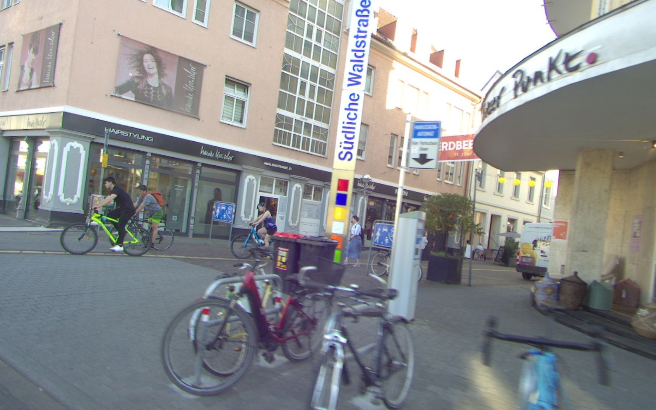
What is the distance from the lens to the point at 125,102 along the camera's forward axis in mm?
14287

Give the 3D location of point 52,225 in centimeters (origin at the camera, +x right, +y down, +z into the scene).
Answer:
(-906, 66, 1299)

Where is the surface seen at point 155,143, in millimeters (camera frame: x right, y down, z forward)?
(-6494, -2197, 14779)

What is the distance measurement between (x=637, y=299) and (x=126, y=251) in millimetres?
11565

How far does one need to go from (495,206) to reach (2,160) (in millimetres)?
29293

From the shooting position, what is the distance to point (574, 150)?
8.33m

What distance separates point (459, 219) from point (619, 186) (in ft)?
13.2

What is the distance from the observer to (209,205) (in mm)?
16431

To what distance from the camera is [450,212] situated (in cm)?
1120

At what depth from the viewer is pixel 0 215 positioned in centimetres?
1587

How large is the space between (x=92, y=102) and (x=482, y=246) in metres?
23.6

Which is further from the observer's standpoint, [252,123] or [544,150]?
[252,123]

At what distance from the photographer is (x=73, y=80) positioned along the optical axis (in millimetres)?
13356

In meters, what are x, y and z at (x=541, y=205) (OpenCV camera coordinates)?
(19.21, 0.00, 33.53)

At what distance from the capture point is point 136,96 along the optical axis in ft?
47.4

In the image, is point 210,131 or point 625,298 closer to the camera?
point 625,298

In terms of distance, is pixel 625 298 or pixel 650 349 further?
pixel 625 298

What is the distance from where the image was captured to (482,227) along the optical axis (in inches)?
1128

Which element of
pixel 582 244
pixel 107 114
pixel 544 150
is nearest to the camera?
pixel 582 244

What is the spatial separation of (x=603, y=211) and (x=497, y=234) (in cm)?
2351

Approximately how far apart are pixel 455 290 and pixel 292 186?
10.3 m

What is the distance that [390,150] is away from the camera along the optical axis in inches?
1033

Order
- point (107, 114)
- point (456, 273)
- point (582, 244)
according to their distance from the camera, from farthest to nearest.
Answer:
point (107, 114) → point (456, 273) → point (582, 244)
